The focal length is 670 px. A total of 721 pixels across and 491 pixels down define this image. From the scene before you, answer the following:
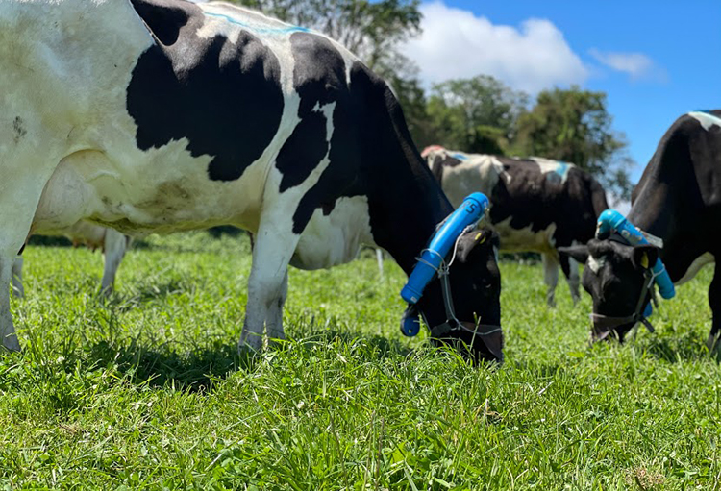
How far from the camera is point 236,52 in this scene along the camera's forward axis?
4.00m

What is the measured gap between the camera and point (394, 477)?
8.23 ft

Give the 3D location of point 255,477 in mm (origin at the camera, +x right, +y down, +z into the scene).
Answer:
(-389, 856, 2475)

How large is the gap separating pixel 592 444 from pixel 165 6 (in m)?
3.32

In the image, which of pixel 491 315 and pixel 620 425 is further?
pixel 491 315

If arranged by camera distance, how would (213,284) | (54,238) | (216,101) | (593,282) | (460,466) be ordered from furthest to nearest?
(54,238) > (213,284) > (593,282) > (216,101) > (460,466)

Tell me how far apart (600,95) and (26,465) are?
33974 millimetres

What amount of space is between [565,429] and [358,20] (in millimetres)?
31823

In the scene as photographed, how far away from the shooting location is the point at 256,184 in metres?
4.19

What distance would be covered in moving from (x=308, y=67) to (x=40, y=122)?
5.29ft

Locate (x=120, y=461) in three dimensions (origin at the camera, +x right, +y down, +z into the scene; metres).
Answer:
(-0.97, 0.87, 2.70)

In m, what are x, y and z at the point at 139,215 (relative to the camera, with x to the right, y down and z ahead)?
(-1.32, -0.18, 4.02)

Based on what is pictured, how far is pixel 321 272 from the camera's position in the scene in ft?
38.0

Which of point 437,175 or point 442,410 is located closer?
point 442,410

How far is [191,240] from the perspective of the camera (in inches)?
934

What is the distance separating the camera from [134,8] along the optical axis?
12.2 feet

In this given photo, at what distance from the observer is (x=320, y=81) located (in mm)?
4258

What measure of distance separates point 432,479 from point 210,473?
0.82 meters

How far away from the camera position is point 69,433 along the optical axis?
291 cm

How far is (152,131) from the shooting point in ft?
12.2

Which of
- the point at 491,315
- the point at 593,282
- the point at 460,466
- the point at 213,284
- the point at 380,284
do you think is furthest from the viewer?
the point at 380,284

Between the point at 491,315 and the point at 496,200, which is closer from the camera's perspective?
the point at 491,315

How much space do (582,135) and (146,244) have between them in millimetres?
21420
